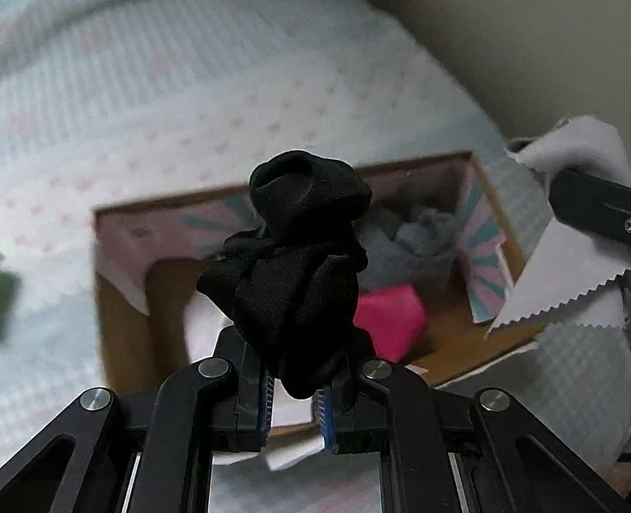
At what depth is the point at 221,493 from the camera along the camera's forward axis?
274 millimetres

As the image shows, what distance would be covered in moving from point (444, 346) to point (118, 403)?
300mm

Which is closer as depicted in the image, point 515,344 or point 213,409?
point 213,409

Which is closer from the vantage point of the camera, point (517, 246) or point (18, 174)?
point (517, 246)

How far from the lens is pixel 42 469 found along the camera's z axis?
5.1 cm

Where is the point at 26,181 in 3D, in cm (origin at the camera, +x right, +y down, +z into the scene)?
(-31.5, -7.1, 32.8)

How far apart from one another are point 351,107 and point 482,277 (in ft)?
0.804

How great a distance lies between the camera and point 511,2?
1.406 feet

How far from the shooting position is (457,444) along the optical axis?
0.072 meters

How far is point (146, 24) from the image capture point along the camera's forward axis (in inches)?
16.34

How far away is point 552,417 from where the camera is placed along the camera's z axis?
13.17 inches

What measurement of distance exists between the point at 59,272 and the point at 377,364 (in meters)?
0.341

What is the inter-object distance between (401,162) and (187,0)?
41.1cm

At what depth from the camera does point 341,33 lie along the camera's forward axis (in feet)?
1.535

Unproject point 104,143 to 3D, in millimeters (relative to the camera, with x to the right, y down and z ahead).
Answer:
(-227, -116, 357)

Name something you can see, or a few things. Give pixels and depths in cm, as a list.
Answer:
- open cardboard box (120, 309): 24.7 cm

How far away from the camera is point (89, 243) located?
1.067 ft
